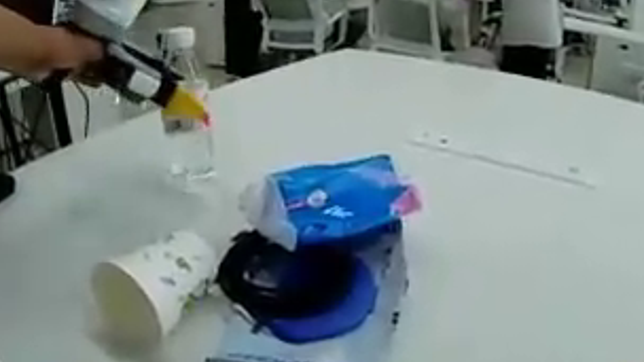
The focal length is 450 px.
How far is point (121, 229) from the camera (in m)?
0.429
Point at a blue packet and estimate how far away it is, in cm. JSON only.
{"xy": [323, 204], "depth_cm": 35.7}
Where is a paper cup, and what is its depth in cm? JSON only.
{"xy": [142, 288], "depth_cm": 26.6}
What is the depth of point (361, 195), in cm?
37.2
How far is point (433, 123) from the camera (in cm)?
73.0
